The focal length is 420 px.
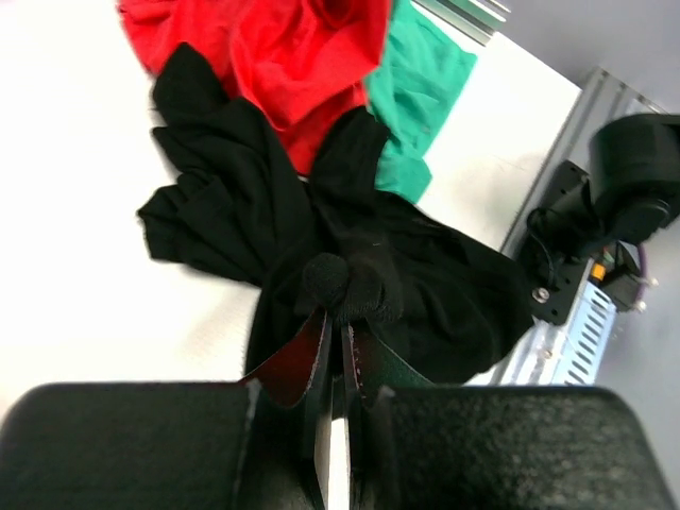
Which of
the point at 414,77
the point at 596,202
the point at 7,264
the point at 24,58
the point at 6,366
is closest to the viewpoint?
the point at 6,366

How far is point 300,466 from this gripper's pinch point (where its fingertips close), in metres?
0.09

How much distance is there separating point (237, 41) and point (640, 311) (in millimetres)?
468

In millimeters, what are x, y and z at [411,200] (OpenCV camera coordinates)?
(66, -58, 395)

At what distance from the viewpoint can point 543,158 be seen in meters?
0.48

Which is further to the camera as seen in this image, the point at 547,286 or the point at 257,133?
the point at 547,286

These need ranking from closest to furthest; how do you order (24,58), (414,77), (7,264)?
(7,264) < (24,58) < (414,77)

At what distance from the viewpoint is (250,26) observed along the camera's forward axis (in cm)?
36.4

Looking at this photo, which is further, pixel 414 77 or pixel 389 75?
pixel 414 77

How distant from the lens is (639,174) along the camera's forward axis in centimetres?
30.4

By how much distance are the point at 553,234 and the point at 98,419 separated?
43.4 centimetres

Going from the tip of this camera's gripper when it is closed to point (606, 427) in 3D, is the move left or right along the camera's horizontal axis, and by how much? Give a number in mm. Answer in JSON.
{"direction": "right", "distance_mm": 22}

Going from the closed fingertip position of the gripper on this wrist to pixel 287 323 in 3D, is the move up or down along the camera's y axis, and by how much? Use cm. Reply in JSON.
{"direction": "down", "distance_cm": 2.6}

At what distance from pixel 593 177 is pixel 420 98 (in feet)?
0.60

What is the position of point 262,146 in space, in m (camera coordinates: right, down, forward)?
(-0.064, -0.093, 0.335)

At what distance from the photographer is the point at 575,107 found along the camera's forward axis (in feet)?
1.75

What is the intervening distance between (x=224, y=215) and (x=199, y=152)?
0.200 feet

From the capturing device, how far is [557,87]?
1.779 ft

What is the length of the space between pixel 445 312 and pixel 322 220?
121 millimetres

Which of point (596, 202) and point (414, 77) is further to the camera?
point (414, 77)

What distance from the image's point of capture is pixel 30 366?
27.8 centimetres

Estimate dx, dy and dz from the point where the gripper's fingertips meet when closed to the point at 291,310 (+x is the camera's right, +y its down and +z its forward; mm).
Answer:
(-34, 17, 144)

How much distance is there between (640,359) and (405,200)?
10.85 inches

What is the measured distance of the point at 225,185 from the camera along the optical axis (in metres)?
0.32

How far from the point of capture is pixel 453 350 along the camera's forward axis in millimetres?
320

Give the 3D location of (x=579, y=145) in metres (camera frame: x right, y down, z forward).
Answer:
(0.291, -0.143, 0.506)

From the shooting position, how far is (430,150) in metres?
0.44
